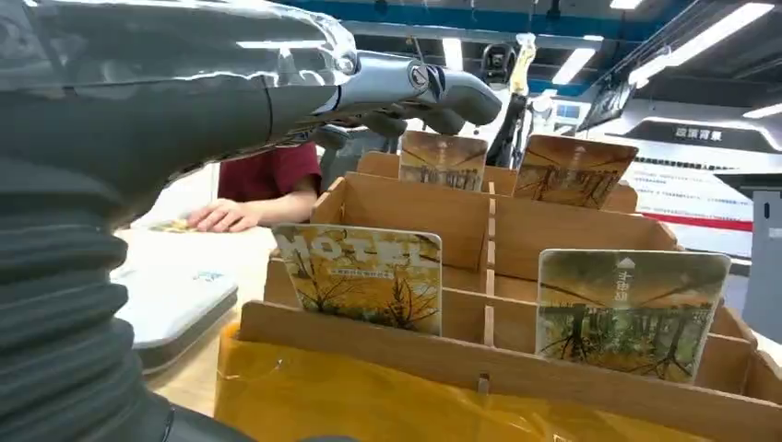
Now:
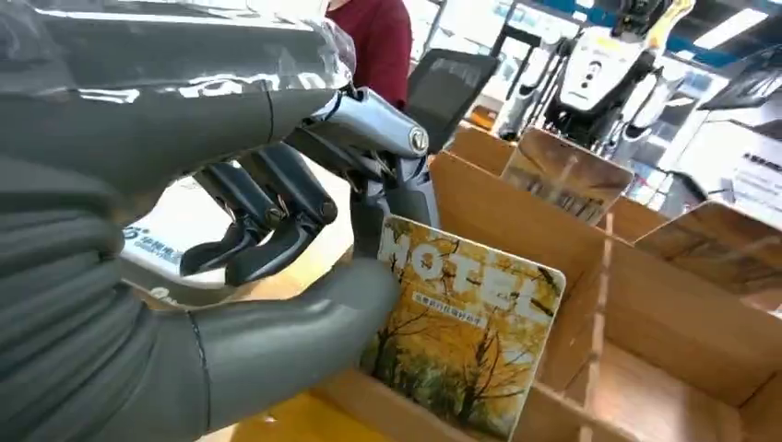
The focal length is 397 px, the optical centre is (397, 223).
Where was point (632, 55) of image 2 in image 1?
[505, 99]
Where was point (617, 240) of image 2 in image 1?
[499, 196]
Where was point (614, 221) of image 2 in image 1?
[495, 186]
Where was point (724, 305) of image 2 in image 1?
[588, 218]
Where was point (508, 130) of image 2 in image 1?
hidden
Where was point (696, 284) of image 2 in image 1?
[564, 210]
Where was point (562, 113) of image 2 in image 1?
hidden
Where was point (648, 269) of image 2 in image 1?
[527, 210]
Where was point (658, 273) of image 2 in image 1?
[535, 211]
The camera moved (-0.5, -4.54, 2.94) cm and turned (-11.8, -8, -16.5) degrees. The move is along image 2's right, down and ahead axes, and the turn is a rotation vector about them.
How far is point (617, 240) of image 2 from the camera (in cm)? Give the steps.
Match in image 1: (499, 196)
Lens distortion: small
Corrected for the turn = (499, 196) rotated by (11.8, 8, 16.5) degrees = (580, 151)
Parallax in y = 151 - 240 = -89 px
Pixels from centre = 151 - 223 = -72 px
Depth = (focal length * move down - pixels from centre * move ahead) / parallax = (397 * (-4.54) - (-72) * 2.94) / (-89) = (-1802.38 - (-211.68)) / (-89) = -1590.7 / (-89) = 17.9 cm
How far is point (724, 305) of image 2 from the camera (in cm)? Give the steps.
Match in image 1: (588, 218)
Lens distortion: small
Corrected for the turn = (588, 218) rotated by (11.8, 8, 16.5) degrees = (668, 201)
Parallax in y = 201 - 305 = -104 px
Pixels from centre = 201 - 223 = -22 px
Depth = (focal length * move down - pixels from centre * move ahead) / parallax = (397 * (-4.54) - (-22) * 2.94) / (-104) = (-1802.38 - (-64.68)) / (-104) = -1737.7 / (-104) = 16.7 cm
